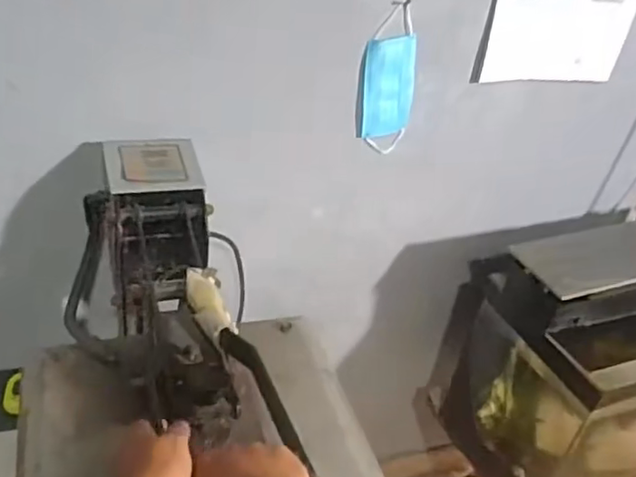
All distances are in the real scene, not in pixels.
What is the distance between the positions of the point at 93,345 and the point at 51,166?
365 millimetres

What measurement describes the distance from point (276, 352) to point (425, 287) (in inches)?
35.67

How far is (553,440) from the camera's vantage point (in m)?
1.158

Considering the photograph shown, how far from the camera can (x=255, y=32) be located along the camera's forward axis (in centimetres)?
92.1

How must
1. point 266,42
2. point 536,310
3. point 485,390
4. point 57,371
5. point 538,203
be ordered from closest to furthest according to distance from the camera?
point 57,371, point 266,42, point 536,310, point 485,390, point 538,203

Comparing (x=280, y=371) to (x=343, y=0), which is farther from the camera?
(x=343, y=0)

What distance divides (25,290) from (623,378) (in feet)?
3.326

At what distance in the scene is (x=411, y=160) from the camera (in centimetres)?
116.0

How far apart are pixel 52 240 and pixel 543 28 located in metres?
0.942

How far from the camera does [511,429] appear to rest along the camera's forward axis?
1243mm

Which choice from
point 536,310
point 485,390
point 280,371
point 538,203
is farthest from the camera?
point 538,203

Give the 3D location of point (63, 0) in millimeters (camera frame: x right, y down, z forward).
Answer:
(-364, -341, 848)

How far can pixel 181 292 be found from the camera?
2.417 ft

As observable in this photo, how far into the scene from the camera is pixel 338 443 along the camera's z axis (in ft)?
2.253

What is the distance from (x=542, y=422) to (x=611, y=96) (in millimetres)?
741

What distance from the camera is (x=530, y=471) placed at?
4.011 ft

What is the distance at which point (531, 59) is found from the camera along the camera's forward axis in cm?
111.3

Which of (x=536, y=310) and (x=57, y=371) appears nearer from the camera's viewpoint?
(x=57, y=371)

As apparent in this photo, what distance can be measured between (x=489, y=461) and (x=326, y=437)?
0.759 meters

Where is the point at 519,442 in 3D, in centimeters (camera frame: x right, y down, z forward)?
(41.0, 41.6, 123.2)

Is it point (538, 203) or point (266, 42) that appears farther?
point (538, 203)

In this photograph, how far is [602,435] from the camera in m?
1.212

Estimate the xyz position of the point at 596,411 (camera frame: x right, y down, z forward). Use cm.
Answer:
(47.2, 29.4, 102.7)
